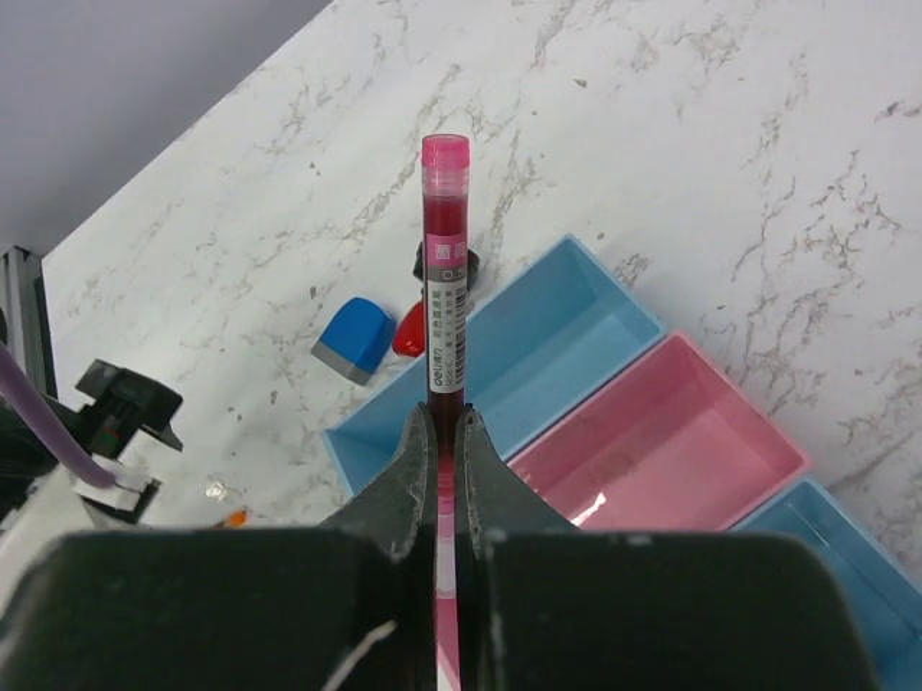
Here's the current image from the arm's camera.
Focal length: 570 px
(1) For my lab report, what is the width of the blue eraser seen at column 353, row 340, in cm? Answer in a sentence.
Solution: The blue eraser seen at column 353, row 340 is approximately 4.5cm in width.
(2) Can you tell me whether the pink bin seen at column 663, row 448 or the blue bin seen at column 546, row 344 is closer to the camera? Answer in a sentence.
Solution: Comparing the pink bin seen at column 663, row 448 with the blue bin seen at column 546, row 344, the nearer to the camera is the pink bin.
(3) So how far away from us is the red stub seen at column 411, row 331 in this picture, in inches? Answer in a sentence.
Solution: The distance from the camera to the red stub seen at column 411, row 331 is 13.8in.
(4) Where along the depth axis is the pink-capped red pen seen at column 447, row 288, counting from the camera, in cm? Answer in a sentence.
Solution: The pink-capped red pen seen at column 447, row 288 sits 11.7cm from the camera.
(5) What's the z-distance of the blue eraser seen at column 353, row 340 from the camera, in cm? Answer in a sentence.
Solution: From the lens, the blue eraser seen at column 353, row 340 is about 37.8cm away.
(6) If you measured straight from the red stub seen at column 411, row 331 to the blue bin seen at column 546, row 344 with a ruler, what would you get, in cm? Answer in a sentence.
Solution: The red stub seen at column 411, row 331 and the blue bin seen at column 546, row 344 are 8.3cm apart.
